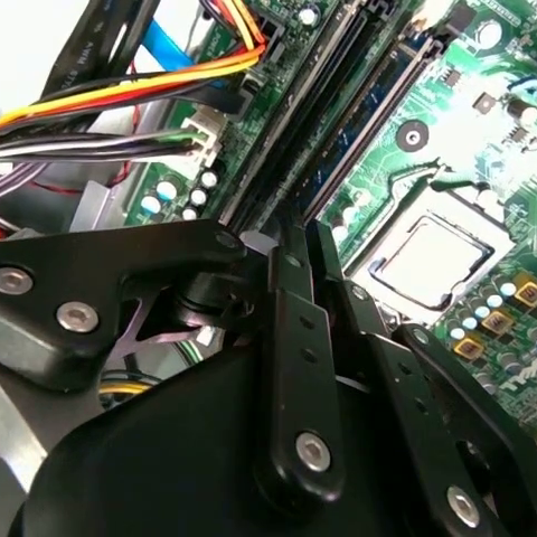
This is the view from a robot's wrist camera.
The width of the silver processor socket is 6.2 cm.
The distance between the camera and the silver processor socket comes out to 17.8 cm.
